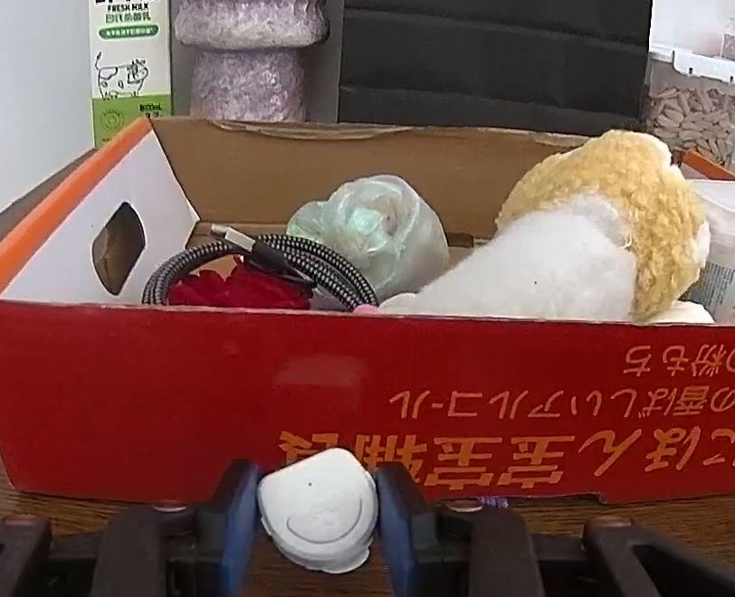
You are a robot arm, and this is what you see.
Quick sanity check: pixel (583, 333) more than 0.1 metres out from the camera? Answer yes or no.
Yes
Estimate how far from the lens pixel (149, 70) is. (in meters) Just the number.
0.544
Work out whether pixel (1, 205) or pixel (480, 298) is the more distant one.
pixel (1, 205)
Check the photo: how much farther is pixel (699, 149) than pixel (702, 378)? (in meters) Just the number.
0.365
If you stretched a string from pixel (480, 298) straight to pixel (1, 205), how long would it be? (in meters) Just the number.
0.690
